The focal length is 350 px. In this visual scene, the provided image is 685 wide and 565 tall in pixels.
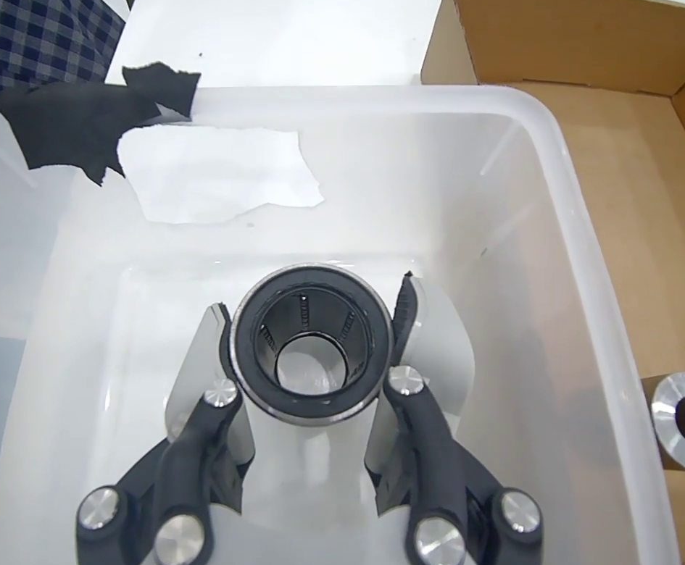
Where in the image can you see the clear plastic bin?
[554,140]

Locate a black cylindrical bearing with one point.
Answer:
[312,400]

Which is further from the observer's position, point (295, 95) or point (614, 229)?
point (614, 229)

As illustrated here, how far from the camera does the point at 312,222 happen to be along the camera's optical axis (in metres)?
0.166

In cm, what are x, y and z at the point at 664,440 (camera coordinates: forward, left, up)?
(11.9, -11.8, -5.7)

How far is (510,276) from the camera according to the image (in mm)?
126

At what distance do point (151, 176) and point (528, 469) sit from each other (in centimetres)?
17.1

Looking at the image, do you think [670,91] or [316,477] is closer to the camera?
[316,477]

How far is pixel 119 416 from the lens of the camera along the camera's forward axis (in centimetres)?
15.5

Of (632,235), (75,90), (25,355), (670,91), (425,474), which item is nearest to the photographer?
(425,474)

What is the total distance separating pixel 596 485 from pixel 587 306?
0.152ft

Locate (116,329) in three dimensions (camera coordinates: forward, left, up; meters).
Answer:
(0.170, 0.118, -0.024)

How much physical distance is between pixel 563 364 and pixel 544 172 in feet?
0.193

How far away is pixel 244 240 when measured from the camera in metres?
0.177

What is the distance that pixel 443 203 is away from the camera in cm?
15.9

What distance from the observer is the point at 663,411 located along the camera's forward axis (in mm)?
124

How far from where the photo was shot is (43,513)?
0.129m

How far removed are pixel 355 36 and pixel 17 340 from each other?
29.4 cm

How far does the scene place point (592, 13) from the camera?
21.4 cm
